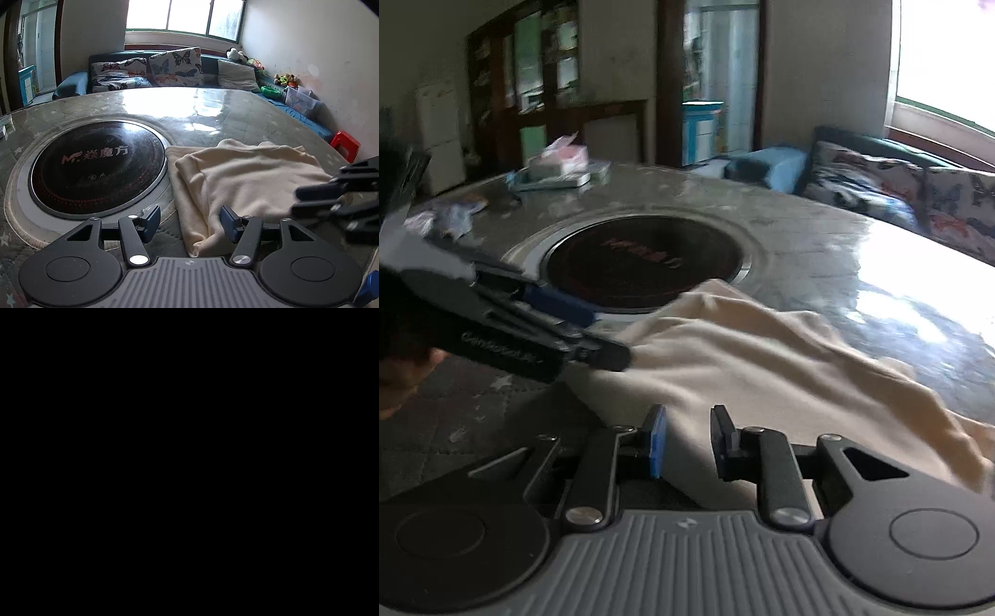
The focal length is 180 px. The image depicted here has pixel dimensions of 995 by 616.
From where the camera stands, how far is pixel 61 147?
24.6 cm

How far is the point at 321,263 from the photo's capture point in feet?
0.148

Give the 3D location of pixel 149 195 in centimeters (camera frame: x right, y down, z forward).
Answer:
(-5.0, 3.4, 20.7)

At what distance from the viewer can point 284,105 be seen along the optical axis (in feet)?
5.884

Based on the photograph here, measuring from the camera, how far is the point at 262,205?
17.5cm

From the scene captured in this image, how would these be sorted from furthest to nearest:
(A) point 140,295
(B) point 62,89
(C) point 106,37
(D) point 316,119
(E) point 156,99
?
(D) point 316,119, (C) point 106,37, (B) point 62,89, (E) point 156,99, (A) point 140,295

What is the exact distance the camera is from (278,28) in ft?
5.695

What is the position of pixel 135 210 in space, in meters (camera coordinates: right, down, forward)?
(-0.062, 0.048, 0.186)

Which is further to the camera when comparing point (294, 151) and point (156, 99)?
point (156, 99)

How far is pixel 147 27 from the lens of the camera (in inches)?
78.10

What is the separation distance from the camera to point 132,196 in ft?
0.658

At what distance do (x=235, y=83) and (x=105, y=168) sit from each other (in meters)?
2.191

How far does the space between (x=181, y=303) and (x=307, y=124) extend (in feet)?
6.202

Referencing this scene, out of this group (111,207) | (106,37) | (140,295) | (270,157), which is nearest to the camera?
(140,295)

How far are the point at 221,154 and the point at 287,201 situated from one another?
0.111 meters

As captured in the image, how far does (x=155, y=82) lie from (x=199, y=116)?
5.277ft

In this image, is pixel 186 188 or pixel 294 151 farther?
pixel 294 151

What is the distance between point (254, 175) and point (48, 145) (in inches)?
13.88

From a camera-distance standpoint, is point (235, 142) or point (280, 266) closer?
point (280, 266)

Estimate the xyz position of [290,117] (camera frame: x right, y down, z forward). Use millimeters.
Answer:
(346, -173, 521)

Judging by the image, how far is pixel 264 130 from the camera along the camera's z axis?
39.3 cm

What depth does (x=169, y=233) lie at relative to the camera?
0.551ft

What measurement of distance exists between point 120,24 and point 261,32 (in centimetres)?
213.6
